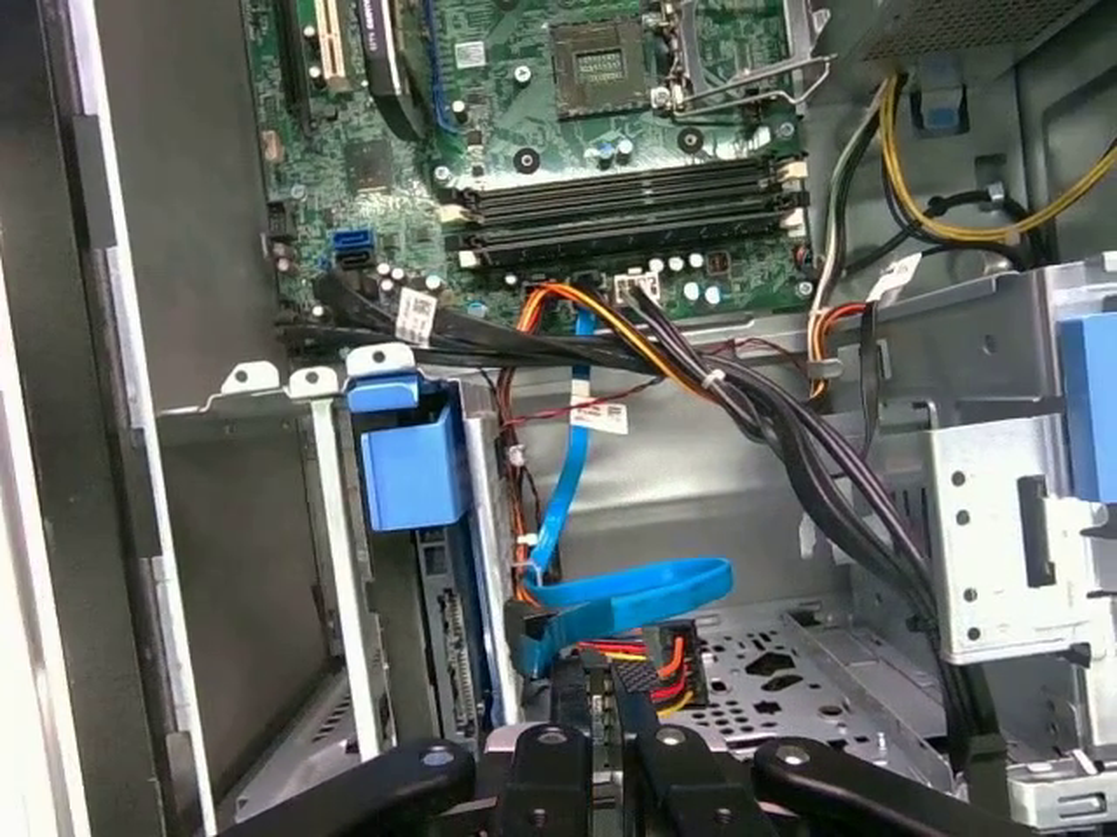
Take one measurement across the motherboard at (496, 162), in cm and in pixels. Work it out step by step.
Physical size ≈ 24.1 cm
Endpoints: (264, 162), (803, 162)
Size in pixels = 803 - 264 = 539 px
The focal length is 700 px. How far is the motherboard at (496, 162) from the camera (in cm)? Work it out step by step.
Depth = focal length * physical size / size in pixels = 700 * 24.1 / 539 = 31.3 cm
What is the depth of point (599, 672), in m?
0.15
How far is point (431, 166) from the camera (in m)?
0.31
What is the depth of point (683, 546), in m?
0.34
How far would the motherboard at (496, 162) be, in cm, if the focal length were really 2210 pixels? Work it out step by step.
Depth = focal length * physical size / size in pixels = 2210 * 24.1 / 539 = 98.8 cm
